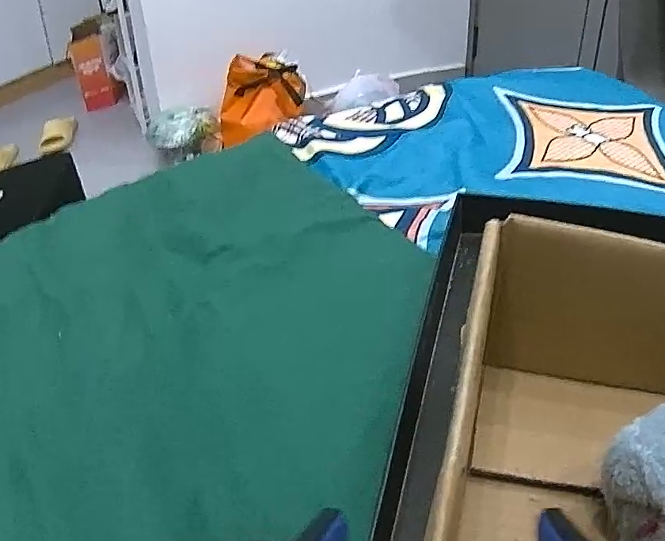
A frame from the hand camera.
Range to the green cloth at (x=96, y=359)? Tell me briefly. 35.3 cm, roughly.
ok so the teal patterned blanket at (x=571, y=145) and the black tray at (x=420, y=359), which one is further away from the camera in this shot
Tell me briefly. Farther: the teal patterned blanket
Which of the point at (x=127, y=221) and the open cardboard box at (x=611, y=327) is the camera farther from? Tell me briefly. Probably the point at (x=127, y=221).
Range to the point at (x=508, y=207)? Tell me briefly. About 38.1 cm from the camera.
